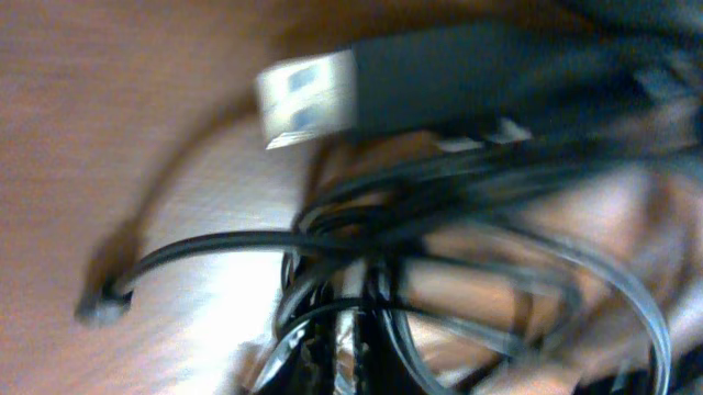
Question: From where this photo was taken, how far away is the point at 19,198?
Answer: 75mm

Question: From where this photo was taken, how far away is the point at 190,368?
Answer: 111mm

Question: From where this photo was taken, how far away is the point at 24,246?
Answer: 83mm

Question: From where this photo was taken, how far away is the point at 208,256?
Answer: 84mm

